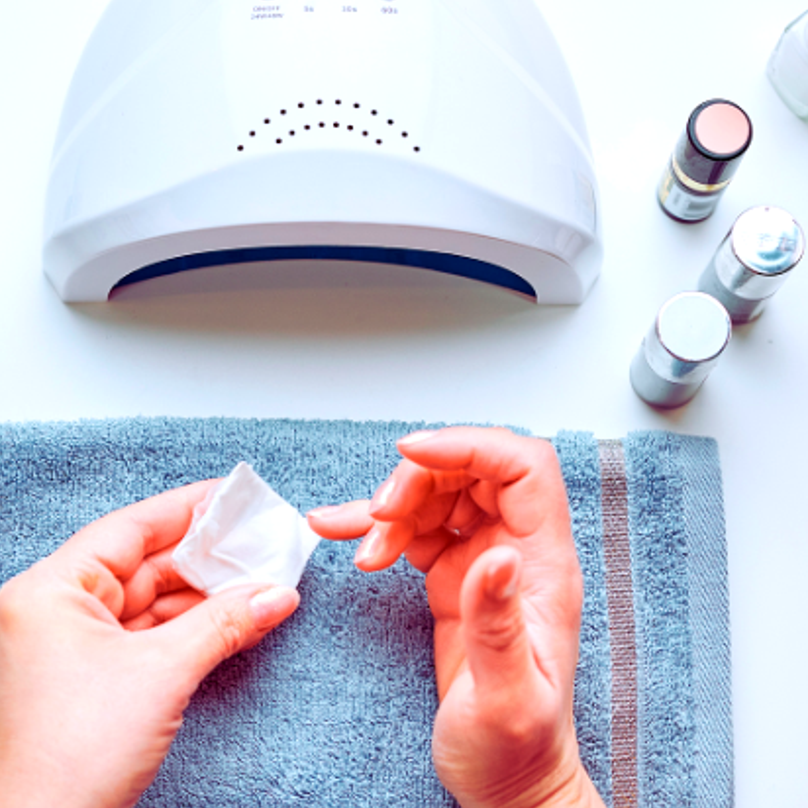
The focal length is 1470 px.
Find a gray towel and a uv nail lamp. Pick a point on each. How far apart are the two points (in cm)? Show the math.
Gray towel: pixel (365, 677), depth ≈ 52.6 cm
Uv nail lamp: pixel (324, 104), depth ≈ 51.0 cm
Gap in the image plane ≈ 20.3 cm
Depth gap = 52.6 - 51.0 = 1.6 cm
Straight-line distance = √(gap in the image plane² + depth gap²) = √(20.3² + 1.6²) = 20.4 cm
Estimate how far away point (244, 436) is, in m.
0.546
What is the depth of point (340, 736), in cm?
52.1
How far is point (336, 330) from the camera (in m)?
0.564
